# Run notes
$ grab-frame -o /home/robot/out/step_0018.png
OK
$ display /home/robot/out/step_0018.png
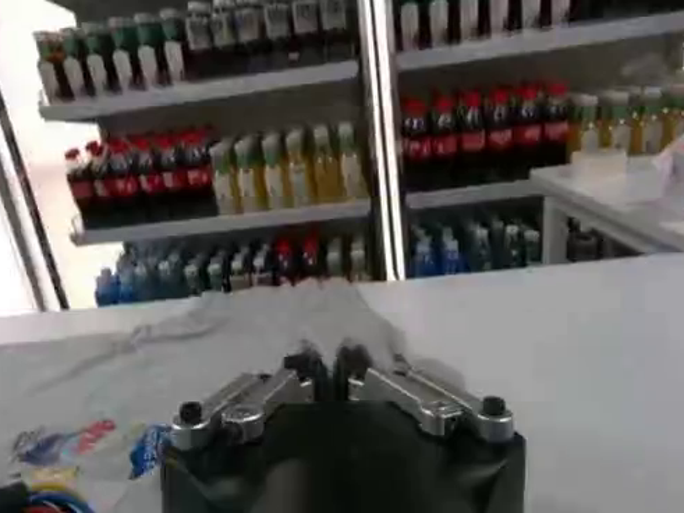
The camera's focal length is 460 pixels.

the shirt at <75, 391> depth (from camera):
39.5 cm
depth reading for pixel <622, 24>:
113.5 cm
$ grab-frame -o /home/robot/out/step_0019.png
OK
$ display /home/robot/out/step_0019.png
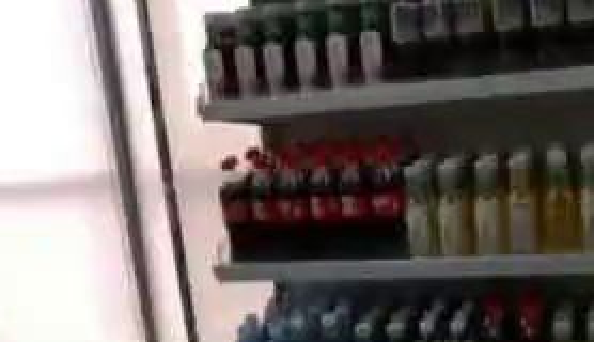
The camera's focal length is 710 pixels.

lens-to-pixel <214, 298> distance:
241.2 cm
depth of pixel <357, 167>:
154.0 cm
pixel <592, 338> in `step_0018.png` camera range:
39.5 cm
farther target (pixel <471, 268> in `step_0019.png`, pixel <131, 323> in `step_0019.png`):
pixel <131, 323> in `step_0019.png`
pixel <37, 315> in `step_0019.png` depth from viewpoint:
278.6 cm
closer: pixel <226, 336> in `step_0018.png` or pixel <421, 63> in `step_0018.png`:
pixel <226, 336> in `step_0018.png`
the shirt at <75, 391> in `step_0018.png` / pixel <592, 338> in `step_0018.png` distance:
45.1 cm
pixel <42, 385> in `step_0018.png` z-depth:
40.9 cm
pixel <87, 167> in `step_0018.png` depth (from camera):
130.3 cm
